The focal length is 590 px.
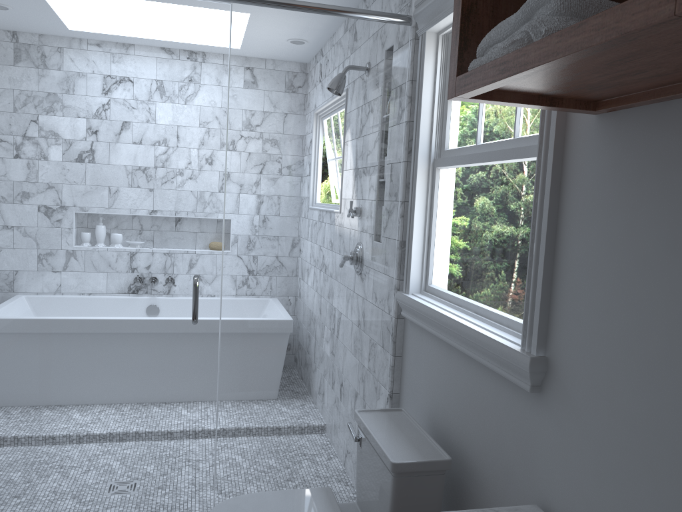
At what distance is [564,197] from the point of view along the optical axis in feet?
4.65

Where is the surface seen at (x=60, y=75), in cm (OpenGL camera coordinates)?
(-308, 199, -650)

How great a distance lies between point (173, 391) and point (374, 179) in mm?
2694

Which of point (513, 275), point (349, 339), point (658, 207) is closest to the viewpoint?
point (658, 207)

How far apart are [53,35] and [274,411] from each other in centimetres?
486

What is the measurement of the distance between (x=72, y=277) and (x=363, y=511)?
4715mm

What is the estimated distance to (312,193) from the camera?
22.0 feet

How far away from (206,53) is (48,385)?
4203 mm

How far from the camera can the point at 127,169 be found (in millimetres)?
6325

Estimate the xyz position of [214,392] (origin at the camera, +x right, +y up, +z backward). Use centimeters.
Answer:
(-113, -122, -527)

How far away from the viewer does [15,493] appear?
399cm

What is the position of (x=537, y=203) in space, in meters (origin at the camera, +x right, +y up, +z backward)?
(0.50, 0.13, -1.50)

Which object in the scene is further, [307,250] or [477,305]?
[307,250]

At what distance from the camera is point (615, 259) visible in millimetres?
1240

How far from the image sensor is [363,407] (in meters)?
4.93

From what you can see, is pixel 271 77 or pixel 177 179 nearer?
pixel 177 179

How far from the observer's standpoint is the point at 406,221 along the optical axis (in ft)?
7.98

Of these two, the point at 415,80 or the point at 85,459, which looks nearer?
the point at 415,80

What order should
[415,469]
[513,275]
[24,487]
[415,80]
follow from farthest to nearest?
1. [513,275]
2. [24,487]
3. [415,80]
4. [415,469]

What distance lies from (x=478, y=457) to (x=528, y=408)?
13.6 inches

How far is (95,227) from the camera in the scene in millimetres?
6119

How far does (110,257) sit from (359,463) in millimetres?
4582

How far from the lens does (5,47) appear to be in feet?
21.2
